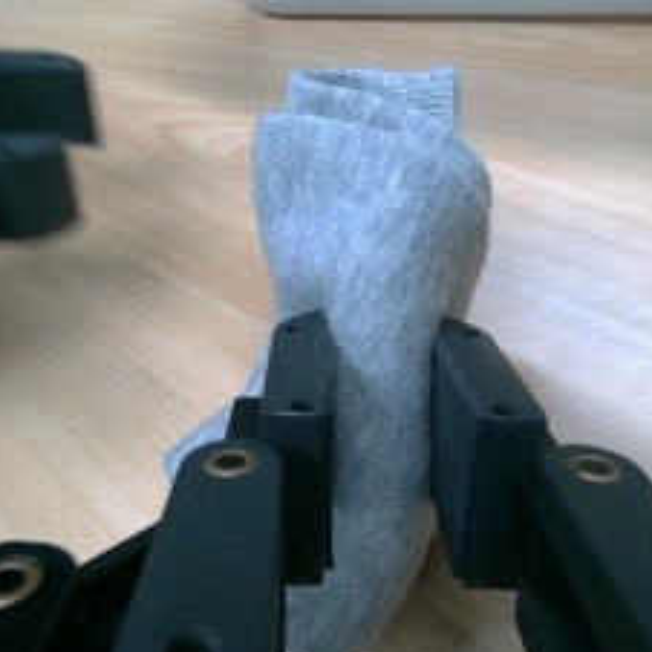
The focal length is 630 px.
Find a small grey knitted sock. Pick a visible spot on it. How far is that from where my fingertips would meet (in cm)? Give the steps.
Where the fingertips would meet: at (374, 382), depth ≈ 11.2 cm
Small grey knitted sock: at (370, 186), depth ≈ 8.8 cm
Forward = object depth - fingertip depth = 8.8 - 11.2 = -2.4 cm
Right of the fingertips ≈ -0.2 cm
Down from the fingertips ≈ -2.9 cm
Total distance = sqrt(forward^2 + right^2 + down^2) = sqrt((-2.4)^2 + (-0.2)^2 + (-2.9)^2) = 3.8 cm
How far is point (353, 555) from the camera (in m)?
0.086
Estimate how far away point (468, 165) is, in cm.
8.9
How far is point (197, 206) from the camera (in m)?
0.195
